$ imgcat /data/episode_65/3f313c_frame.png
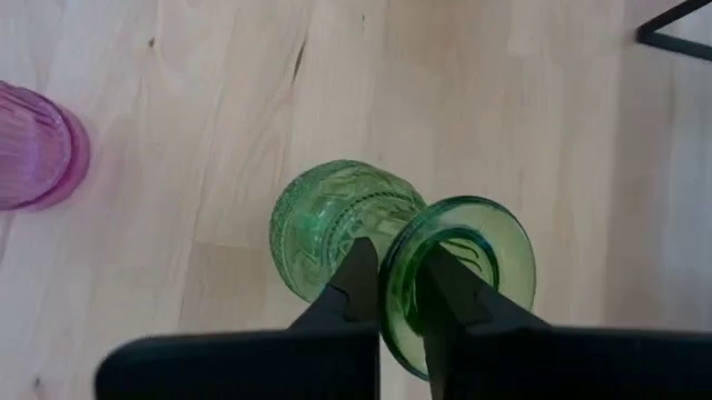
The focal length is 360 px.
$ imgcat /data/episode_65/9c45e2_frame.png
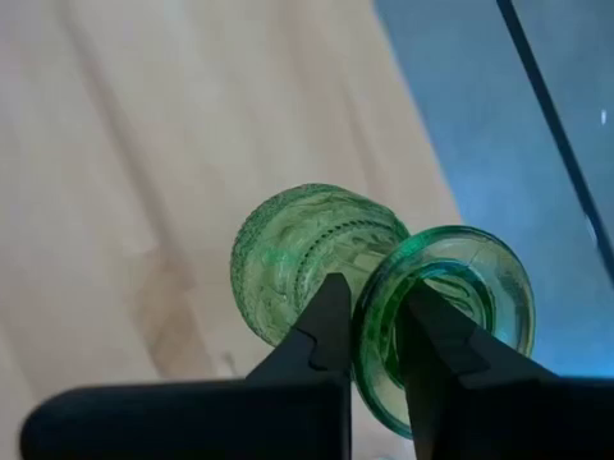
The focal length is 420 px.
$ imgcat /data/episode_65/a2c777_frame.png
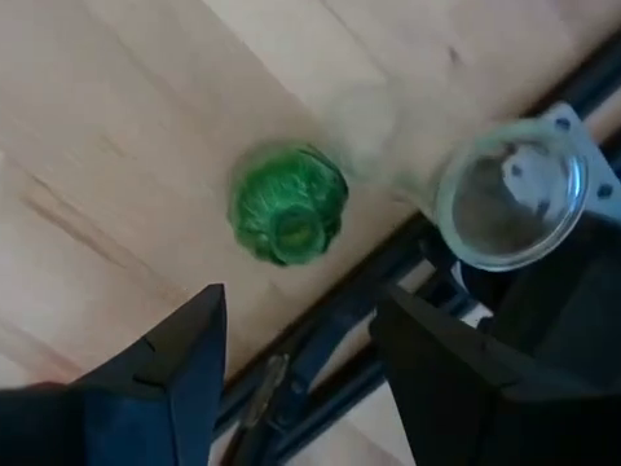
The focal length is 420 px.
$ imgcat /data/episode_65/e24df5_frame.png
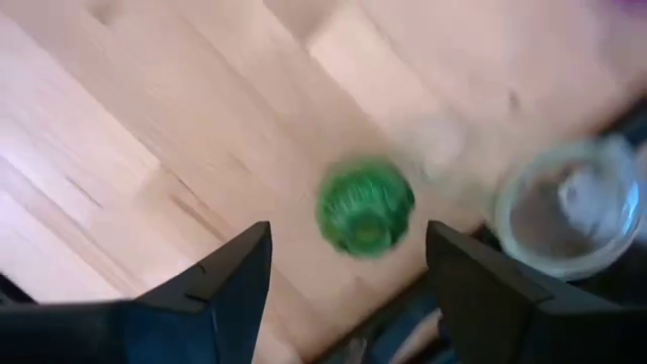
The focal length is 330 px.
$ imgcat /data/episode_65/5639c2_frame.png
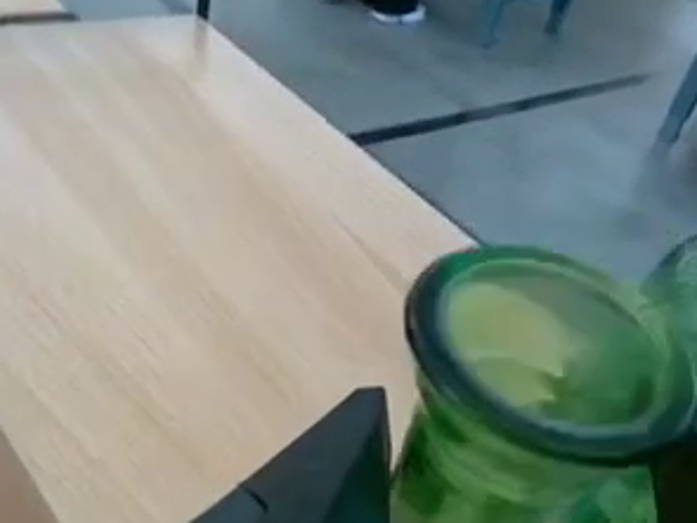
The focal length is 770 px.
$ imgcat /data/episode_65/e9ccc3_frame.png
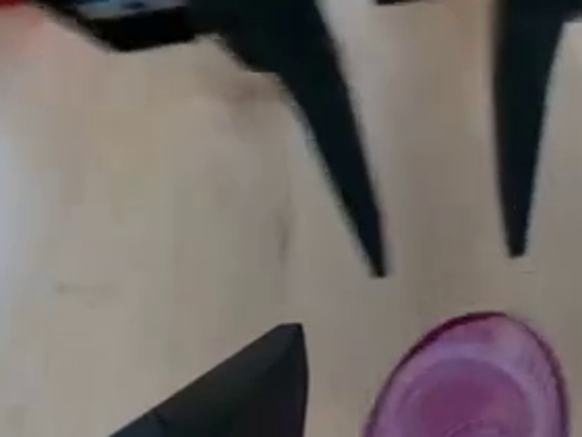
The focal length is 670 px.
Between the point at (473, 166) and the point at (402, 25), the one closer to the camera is the point at (473, 166).
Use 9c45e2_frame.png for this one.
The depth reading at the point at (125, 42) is 0.257 meters.
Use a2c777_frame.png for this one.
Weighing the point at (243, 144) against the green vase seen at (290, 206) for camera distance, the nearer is the green vase seen at (290, 206).
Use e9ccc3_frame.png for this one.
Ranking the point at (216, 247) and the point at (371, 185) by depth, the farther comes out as the point at (216, 247).
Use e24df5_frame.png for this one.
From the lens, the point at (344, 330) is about 0.280 meters away.
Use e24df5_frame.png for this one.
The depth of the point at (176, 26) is 0.238 meters.
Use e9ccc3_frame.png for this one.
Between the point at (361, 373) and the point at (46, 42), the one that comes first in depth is the point at (361, 373).
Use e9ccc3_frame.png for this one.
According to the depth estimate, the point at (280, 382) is 0.087 meters from the camera.
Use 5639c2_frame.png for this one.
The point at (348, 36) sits 3.101 meters from the camera.
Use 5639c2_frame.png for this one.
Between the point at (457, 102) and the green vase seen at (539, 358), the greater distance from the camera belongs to the point at (457, 102).
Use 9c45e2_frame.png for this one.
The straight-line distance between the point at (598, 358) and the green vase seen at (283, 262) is 1.942 meters.
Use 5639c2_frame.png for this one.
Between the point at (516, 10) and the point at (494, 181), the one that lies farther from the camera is the point at (516, 10).
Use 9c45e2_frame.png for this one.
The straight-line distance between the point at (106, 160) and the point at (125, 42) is 0.154 meters.
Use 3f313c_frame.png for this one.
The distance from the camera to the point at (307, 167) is 0.227 meters.
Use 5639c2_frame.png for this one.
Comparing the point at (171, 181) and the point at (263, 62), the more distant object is the point at (263, 62).
